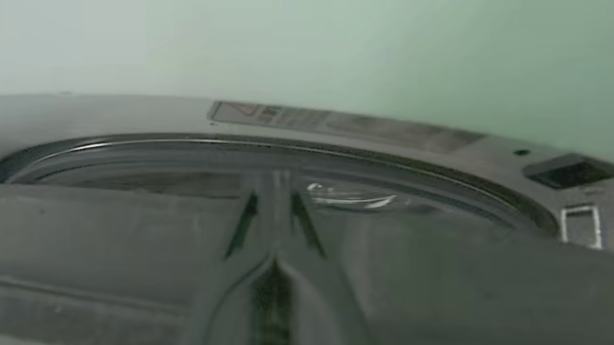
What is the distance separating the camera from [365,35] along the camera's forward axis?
0.295ft

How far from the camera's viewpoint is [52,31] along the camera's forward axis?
9.2 centimetres

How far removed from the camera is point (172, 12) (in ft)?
0.281

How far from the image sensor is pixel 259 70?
0.101m

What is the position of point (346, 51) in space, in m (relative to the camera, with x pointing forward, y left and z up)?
(0.095, -0.007, 0.024)

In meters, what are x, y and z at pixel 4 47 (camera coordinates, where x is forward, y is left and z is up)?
(0.099, 0.066, 0.027)

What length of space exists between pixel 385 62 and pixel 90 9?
58 mm

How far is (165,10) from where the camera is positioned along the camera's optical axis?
0.279ft

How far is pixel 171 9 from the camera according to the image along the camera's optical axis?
8.5cm

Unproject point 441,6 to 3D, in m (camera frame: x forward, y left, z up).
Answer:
(0.082, -0.022, 0.028)

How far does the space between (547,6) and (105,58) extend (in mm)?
85

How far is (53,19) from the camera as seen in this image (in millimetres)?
89

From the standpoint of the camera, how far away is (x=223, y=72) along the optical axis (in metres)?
0.103

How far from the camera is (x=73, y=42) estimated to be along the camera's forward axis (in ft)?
0.314
